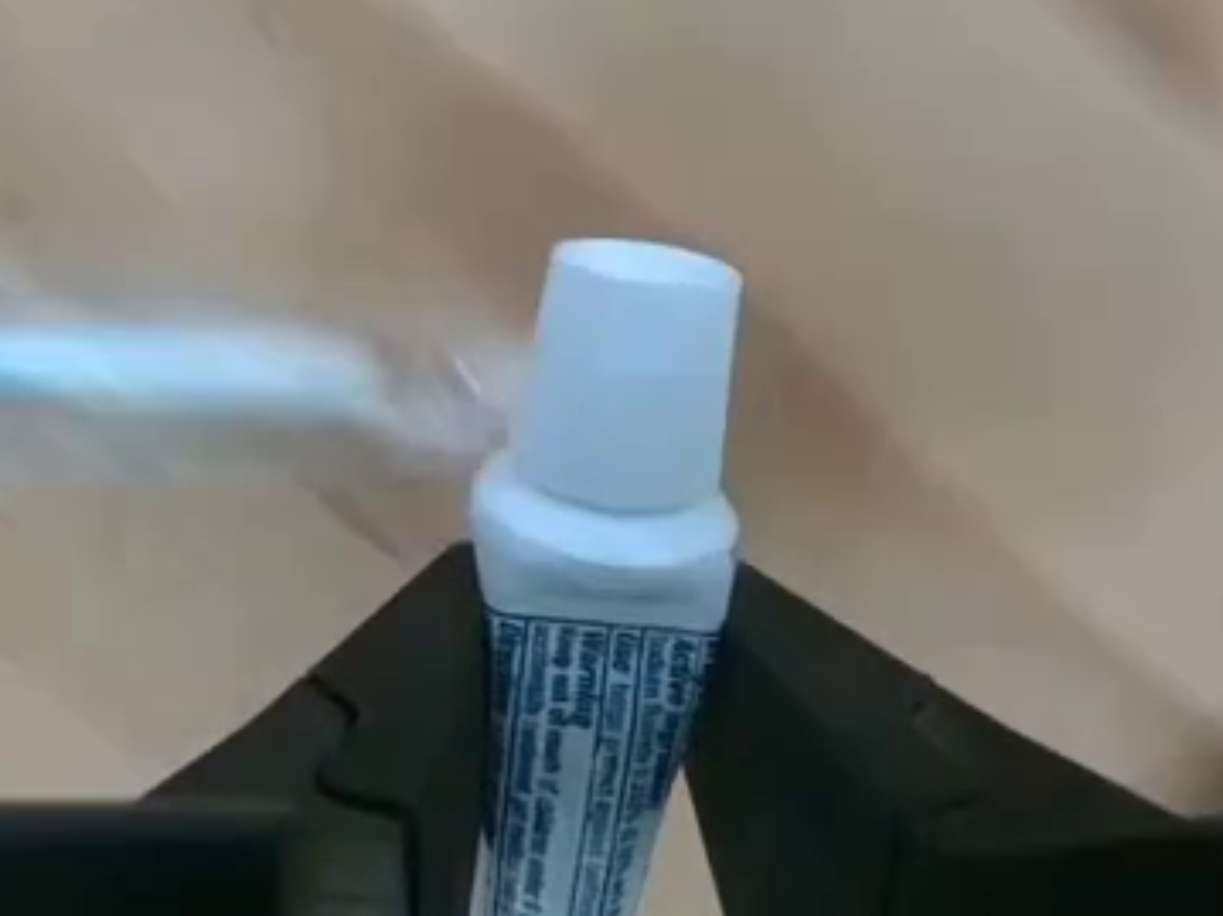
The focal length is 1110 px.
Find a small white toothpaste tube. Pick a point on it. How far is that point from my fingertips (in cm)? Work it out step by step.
Where the fingertips would meet: at (604, 584), depth ≈ 10.9 cm
Small white toothpaste tube: at (601, 519), depth ≈ 8.7 cm
Ahead = object depth − fingertip depth = 8.7 − 10.9 = -2.2 cm
Right of the fingertips ≈ -0.2 cm
Down from the fingertips ≈ -0.9 cm
Total distance = √(ahead² + right² + down²) = √((-2.2)² + (-0.2)² + (-0.9)²) = 2.4 cm
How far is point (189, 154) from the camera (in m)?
0.119
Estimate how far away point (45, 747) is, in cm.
14.5
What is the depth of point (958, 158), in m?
0.110
